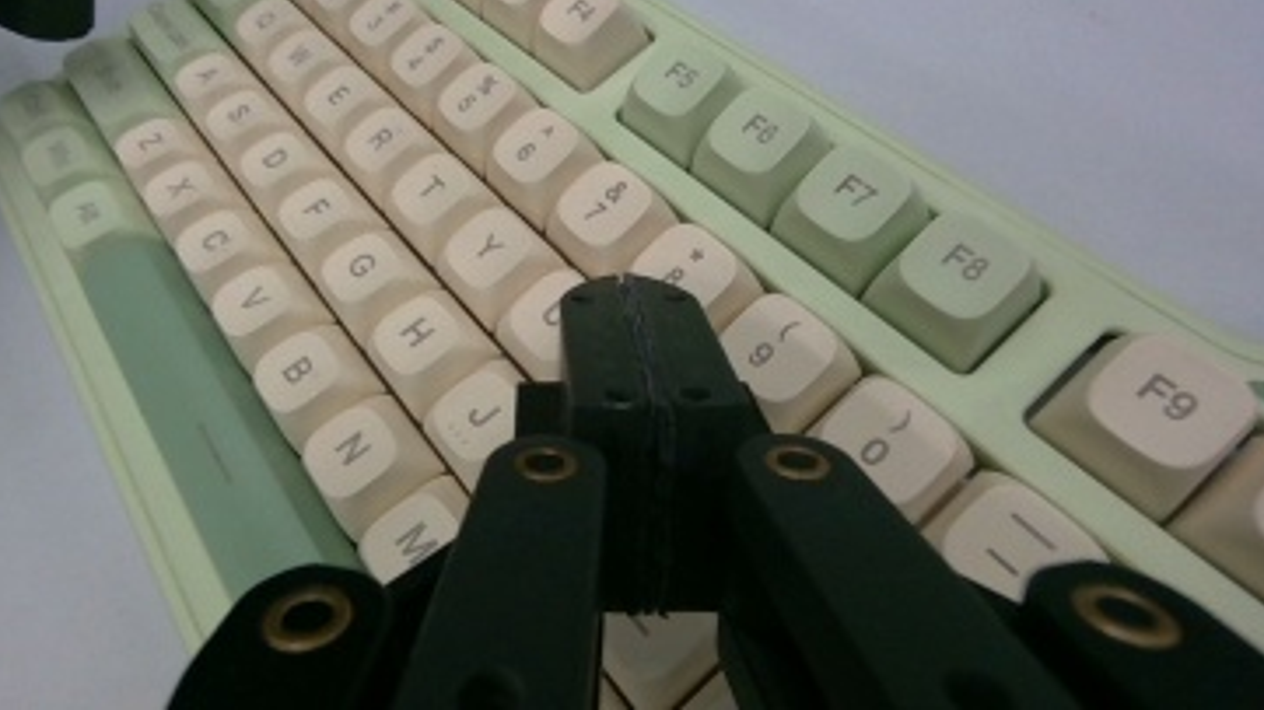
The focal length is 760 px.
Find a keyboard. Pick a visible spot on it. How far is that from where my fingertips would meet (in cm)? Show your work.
Where the fingertips would meet: pixel (615, 334), depth ≈ 11.2 cm
Keyboard: pixel (400, 131), depth ≈ 15.2 cm
Ahead = object depth - fingertip depth = 15.2 - 11.2 = 4.0 cm
Right of the fingertips ≈ -4.0 cm
Down from the fingertips ≈ -3.8 cm
Total distance = √(ahead² + right² + down²) = √(4.0² + (-4.0)² + (-3.8)²) = 6.8 cm
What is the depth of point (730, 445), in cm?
7.6
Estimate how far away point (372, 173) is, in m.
0.149
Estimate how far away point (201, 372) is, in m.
0.133
